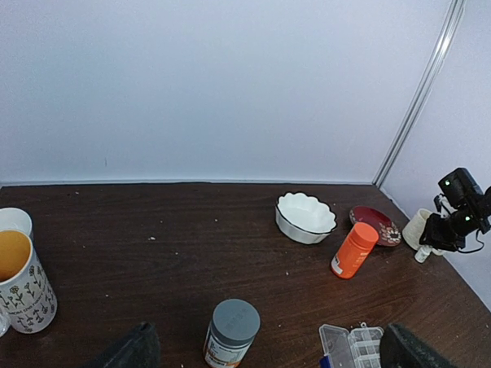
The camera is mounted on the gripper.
**Suppose scene points in front of the lens get negative z values. Which object's z is the maximum of the two, the labelled bottle at x=361, y=241 or the lid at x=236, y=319?**
The lid

**If the arm drove the camera straight at either of the lid or the labelled bottle at x=361, y=241 at the same speed, which would leave more time to stop before impact?**
The labelled bottle

**If the lid were shoved sideways into the labelled bottle at x=361, y=241, which side of the lid would take the hit, left or right, as the camera sees it?**
Right

**Held up as a printed transparency and seen from its reverse side, which side of the labelled bottle at x=361, y=241 would the lid be on, left or right?**
Right

